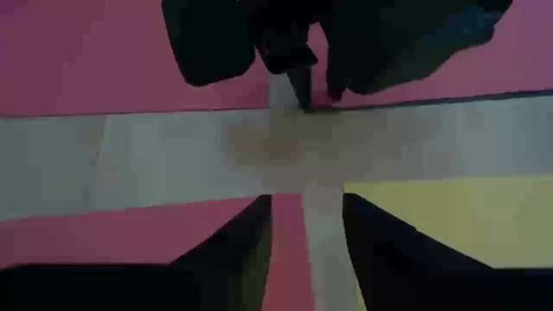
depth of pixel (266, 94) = 23.8 cm
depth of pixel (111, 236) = 20.1 cm
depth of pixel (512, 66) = 24.4 cm
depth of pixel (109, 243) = 19.9 cm
